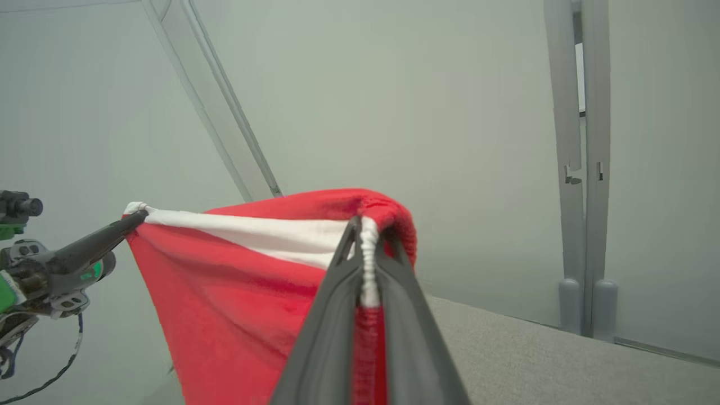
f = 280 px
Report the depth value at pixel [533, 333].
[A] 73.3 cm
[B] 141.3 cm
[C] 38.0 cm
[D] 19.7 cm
[C] 38.0 cm

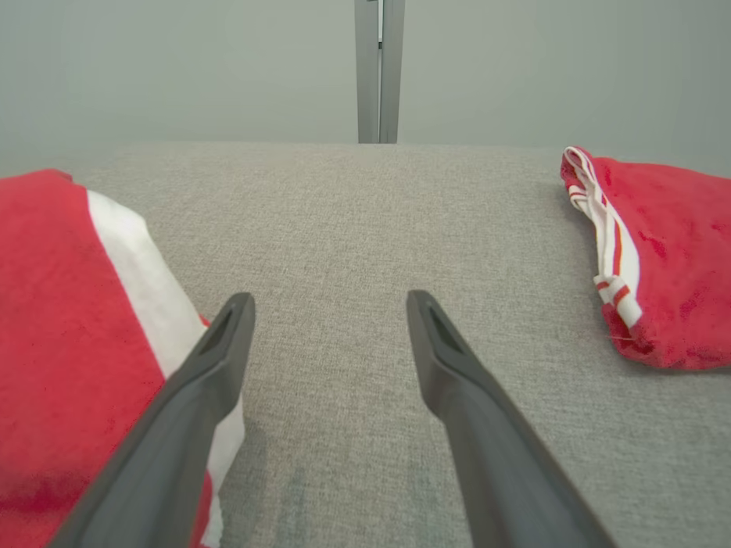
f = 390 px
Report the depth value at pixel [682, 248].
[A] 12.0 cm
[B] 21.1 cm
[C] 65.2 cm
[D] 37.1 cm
[B] 21.1 cm

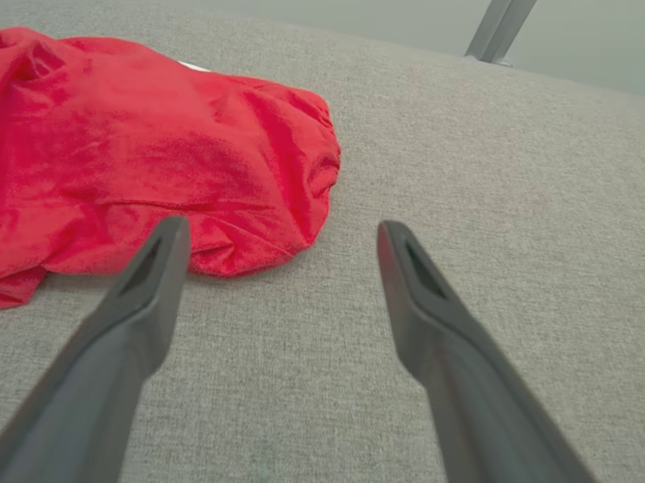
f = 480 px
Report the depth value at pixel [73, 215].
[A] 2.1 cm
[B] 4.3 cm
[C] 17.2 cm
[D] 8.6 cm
[C] 17.2 cm

